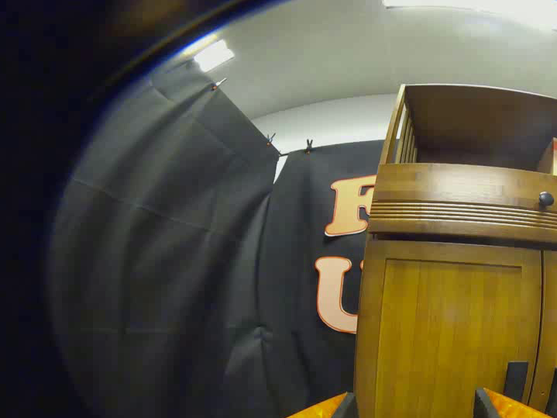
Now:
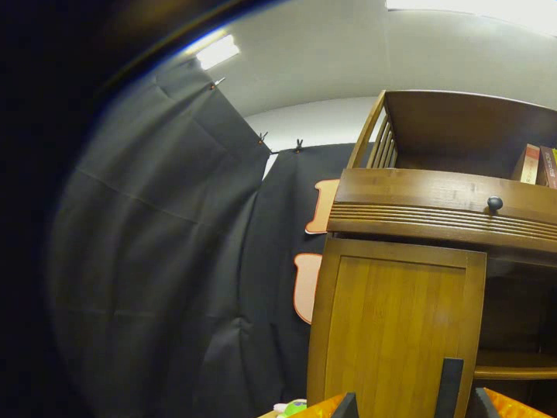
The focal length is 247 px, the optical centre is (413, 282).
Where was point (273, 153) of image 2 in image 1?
[282, 154]
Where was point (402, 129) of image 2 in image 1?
[423, 124]
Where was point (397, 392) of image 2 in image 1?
[455, 400]
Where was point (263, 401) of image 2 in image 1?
[289, 411]
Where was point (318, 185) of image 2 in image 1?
[334, 186]
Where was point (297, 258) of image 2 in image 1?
[318, 262]
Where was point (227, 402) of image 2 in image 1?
[252, 416]
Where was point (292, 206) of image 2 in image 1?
[308, 209]
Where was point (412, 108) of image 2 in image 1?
[433, 102]
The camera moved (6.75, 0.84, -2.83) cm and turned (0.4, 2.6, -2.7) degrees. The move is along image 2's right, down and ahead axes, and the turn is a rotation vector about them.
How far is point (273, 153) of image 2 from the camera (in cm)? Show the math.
Match in image 1: (282, 154)
Lens distortion: too large to triangulate
Estimated depth ≈ 106.7 cm
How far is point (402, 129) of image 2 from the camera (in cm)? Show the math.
Match in image 1: (423, 124)
Lens distortion: too large to triangulate
Estimated depth ≈ 73.2 cm
